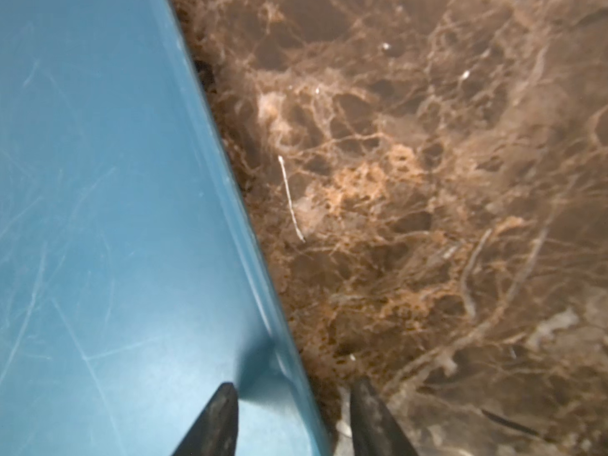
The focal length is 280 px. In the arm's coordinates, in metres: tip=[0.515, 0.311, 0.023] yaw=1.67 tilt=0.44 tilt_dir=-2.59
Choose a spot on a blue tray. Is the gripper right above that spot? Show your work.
Blue tray: at (83, 294)
Spot straight below the gripper: (295, 392)
Error right in the picture: about -0.085 m
Error up in the picture: about 0.028 m
Picture right, in the arm's axes = (cos(yaw), sin(yaw)) = (cos(1.67), sin(1.67)) = (-0.099, 0.995)
Picture up, in the arm's axes = (-sin(yaw), cos(yaw)) = (-0.995, -0.099)
Move = error right * picture right + error up * picture up = -0.085 * (-0.099, 0.995) + 0.028 * (-0.995, -0.099) = (-0.019, -0.087) m
New position = tip + move = (0.515, 0.311) + (-0.019, -0.087) = (0.496, 0.224) m
Length of the move = sqrt((-0.019)^2 + (-0.087)^2) = 0.089 m
Lined up (within 0.02 m)? 0.089 >= 0.02, so no
